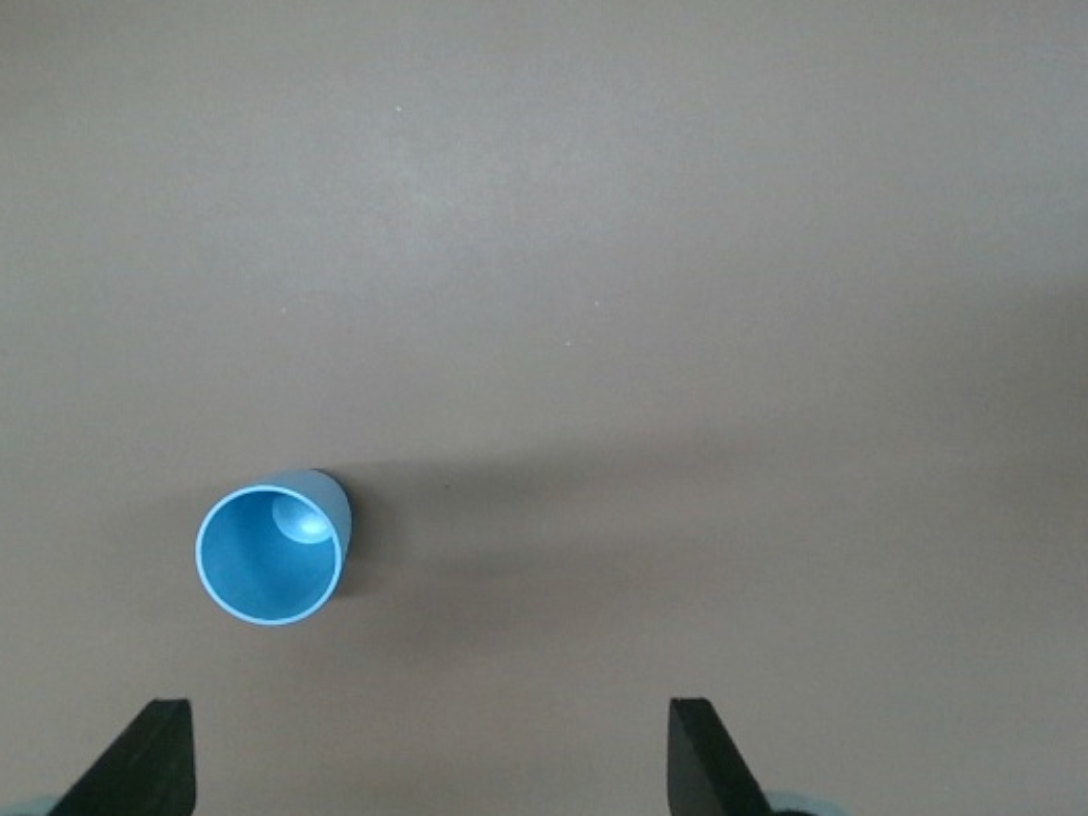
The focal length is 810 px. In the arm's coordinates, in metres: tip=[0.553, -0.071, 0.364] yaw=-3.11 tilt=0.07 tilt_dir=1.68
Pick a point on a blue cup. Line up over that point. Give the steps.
Blue cup: at (273, 542)
Spot straight below the gripper: (466, 414)
Gap right in the picture ≈ -0.127 m
Gap up in the picture ≈ -0.077 m
Picture right, in the arm's axes = (cos(yaw), sin(yaw)) = (cos(-3.11), sin(-3.11)) = (-1.000, -0.032)
Picture up, in the arm's axes = (-sin(yaw), cos(yaw)) = (0.032, -1.000)
Move = gap right × picture right + gap up × picture up = -0.127 × (-1.000, -0.032) + (-0.077) × (0.032, -1.000) = (0.125, 0.081) m
Target = tip + move = (0.553, -0.071) + (0.125, 0.081) = (0.678, 0.010) m
Distance to move = √(0.125² + 0.081²) = 0.149 m
Lined up already (within 0.02 m)? 0.149 ≥ 0.02, so no
